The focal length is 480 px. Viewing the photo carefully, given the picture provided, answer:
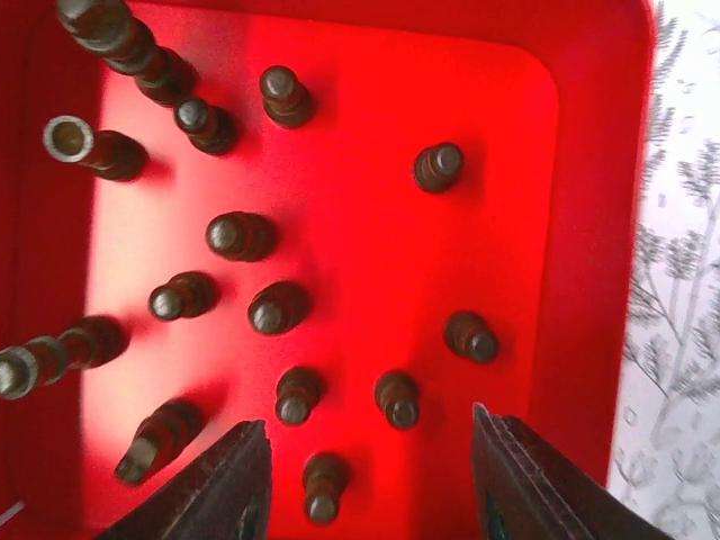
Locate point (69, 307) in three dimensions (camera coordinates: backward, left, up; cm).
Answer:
(-16.8, 10.0, -1.3)

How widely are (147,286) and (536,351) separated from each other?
13.9cm

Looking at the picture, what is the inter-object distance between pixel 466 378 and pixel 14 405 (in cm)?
15.9

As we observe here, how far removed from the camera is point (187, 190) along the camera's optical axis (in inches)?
6.61

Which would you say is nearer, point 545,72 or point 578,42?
point 578,42

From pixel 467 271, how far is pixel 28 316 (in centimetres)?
15.3

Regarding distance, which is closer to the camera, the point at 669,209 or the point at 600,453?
the point at 600,453

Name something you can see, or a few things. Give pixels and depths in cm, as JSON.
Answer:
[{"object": "red tray", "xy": [590, 225], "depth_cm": 13.9}]

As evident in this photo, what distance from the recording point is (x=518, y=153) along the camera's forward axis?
0.170m

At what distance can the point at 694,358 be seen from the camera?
0.583ft

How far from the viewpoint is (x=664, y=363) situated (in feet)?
0.582

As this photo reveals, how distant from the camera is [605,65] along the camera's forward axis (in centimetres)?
13.5

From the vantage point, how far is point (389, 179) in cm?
17.0

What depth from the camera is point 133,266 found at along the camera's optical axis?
16.8 cm

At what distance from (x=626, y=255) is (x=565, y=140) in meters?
0.060

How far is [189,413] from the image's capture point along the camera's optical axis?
16.7cm

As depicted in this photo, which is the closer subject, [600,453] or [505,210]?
[600,453]

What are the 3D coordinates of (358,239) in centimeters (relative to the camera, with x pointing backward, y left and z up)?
(-17.0, 0.0, 1.1)
